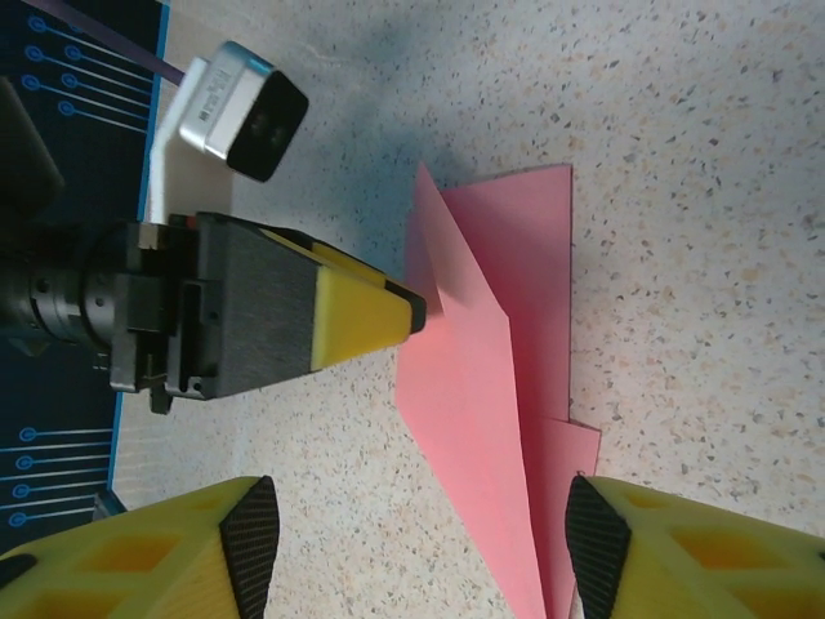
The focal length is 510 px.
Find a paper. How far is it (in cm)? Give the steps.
Location: (482, 393)
Edge pixels: (498, 179), (498, 583)
Apparent size = 583 - 179 = 404 px
Actual size ≈ 17.2 cm
Depth = focal length · actual size / apparent size = 510 · 17.2 / 404 = 21.7 cm
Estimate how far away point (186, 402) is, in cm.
48.4
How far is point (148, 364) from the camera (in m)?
0.176
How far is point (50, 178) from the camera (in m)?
0.202
